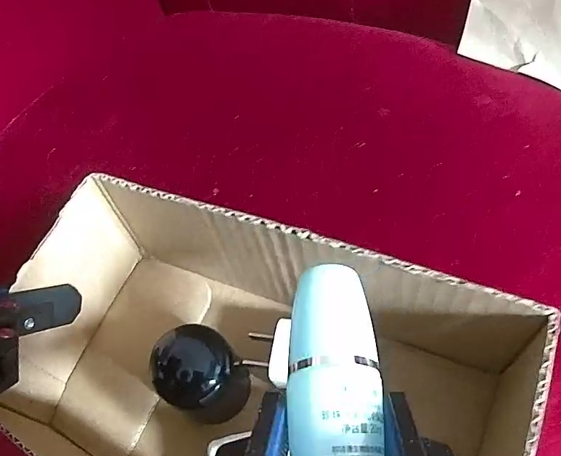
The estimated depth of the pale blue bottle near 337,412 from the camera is one hundred one millimetres.
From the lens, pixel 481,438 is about one hundred sixty-four millimetres away.
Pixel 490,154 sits two hundred sixty-three millimetres from the camera.
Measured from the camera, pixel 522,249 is two hundred nineteen millimetres away.
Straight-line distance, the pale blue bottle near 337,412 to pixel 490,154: two hundred twenty-three millimetres.
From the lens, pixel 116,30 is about four hundred ninety-four millimetres away.
